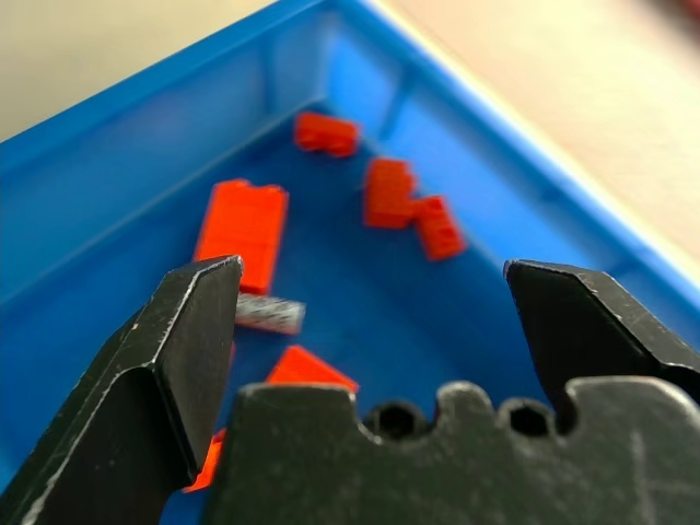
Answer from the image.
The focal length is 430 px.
real distance the long orange brick at (x=242, y=231) to the battery at (x=269, y=314) - 39 mm.
point-to-point distance point (x=374, y=30)–point (x=684, y=151) - 221 mm.
closer one (point (x=288, y=327), point (x=343, y=55)) - Point (x=288, y=327).
closer to camera (the battery at (x=269, y=314) vs point (x=179, y=351)) - Point (x=179, y=351).
the long orange brick at (x=242, y=231) distance from lens - 187 mm.
point (x=506, y=95) observed depth - 270 mm.
